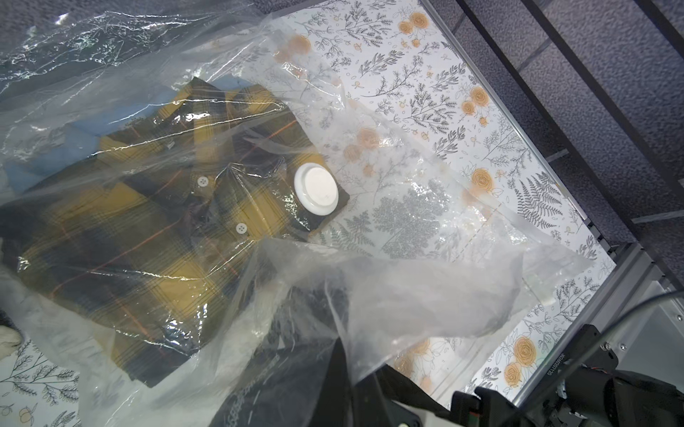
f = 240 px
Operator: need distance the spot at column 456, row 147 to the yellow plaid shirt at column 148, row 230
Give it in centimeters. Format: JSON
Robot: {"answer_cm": 46.0}
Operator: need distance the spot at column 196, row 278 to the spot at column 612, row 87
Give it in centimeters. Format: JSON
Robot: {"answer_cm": 66.5}
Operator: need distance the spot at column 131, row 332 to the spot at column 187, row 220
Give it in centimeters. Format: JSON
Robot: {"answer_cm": 10.0}
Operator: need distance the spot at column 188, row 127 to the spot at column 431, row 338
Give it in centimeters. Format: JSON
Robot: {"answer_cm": 39.8}
